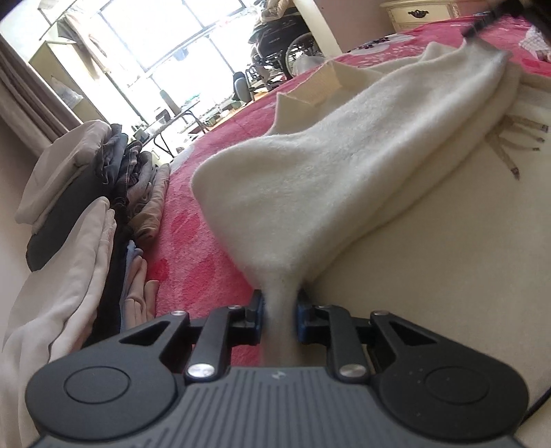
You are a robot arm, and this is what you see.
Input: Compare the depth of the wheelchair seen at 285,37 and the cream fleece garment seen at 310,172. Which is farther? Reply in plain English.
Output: Between the cream fleece garment seen at 310,172 and the wheelchair seen at 285,37, the one that lies farther from the camera is the wheelchair.
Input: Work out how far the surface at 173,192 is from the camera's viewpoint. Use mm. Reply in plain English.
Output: The surface at 173,192 sits 398 mm from the camera.
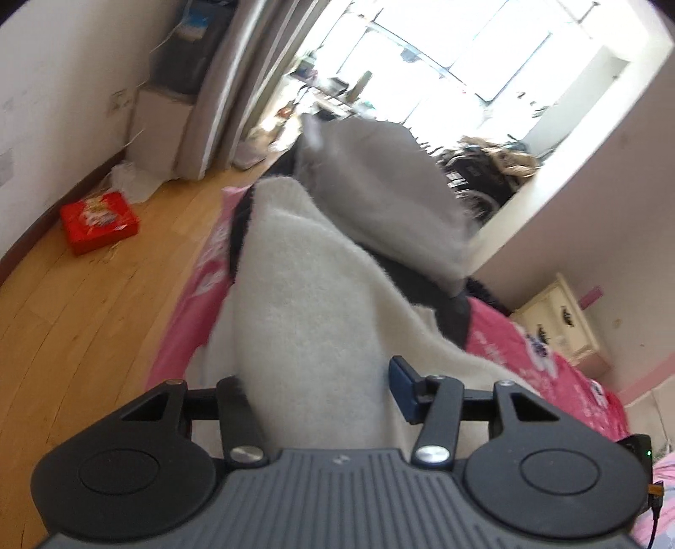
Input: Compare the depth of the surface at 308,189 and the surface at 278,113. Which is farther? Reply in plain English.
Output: Between the surface at 278,113 and the surface at 308,189, the one that lies farther from the camera is the surface at 278,113.
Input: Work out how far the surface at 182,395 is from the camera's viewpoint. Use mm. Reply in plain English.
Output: The surface at 182,395 sits 80 mm from the camera.
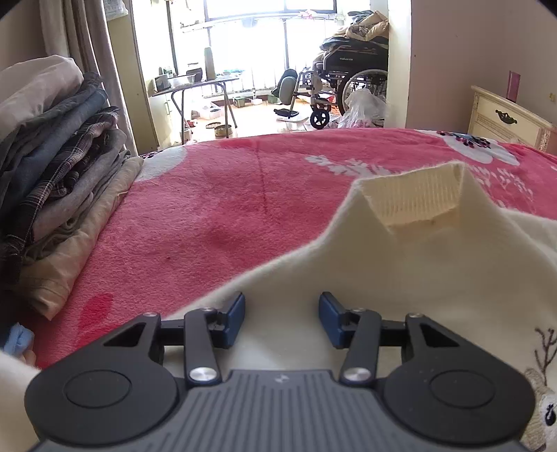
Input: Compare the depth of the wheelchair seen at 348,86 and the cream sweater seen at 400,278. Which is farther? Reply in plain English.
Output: Between the cream sweater seen at 400,278 and the wheelchair seen at 348,86, the one that lies farther from the camera is the wheelchair.
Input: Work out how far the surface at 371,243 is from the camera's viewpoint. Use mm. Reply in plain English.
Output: The surface at 371,243 sits 159 mm from the camera.
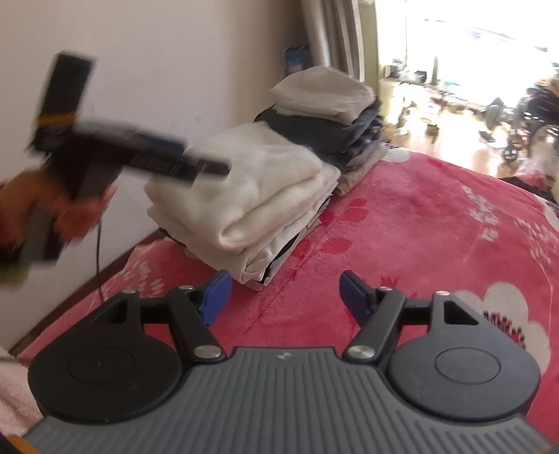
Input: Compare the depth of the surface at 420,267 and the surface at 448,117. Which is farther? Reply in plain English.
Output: Between the surface at 448,117 and the surface at 420,267, the one that lies farther from the camera is the surface at 448,117.
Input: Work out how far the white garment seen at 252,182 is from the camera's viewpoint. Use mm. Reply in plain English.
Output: The white garment seen at 252,182 sits 347 mm from the camera.
